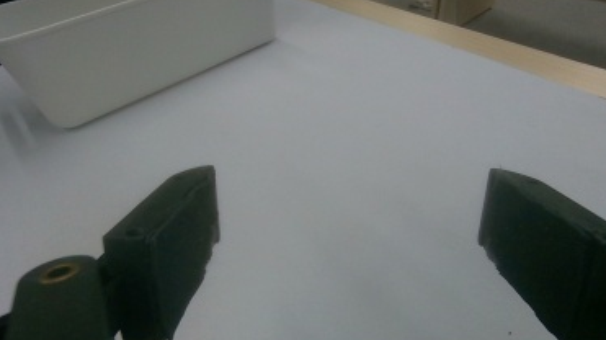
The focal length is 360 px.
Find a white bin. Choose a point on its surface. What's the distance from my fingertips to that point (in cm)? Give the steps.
Where the fingertips would meet: pixel (344, 182), depth: about 11.2 cm
White bin: pixel (93, 43), depth: about 30.9 cm
Ahead = object depth - fingertip depth = 30.9 - 11.2 = 19.7 cm
Right of the fingertips: about -20.4 cm
Down from the fingertips: about -11.0 cm
Distance = sqrt(ahead^2 + right^2 + down^2) = sqrt(19.7^2 + (-20.4)^2 + (-11.0)^2) = 30.4 cm
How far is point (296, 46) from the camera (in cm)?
43.1
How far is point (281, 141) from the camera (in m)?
0.307
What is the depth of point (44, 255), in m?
0.239
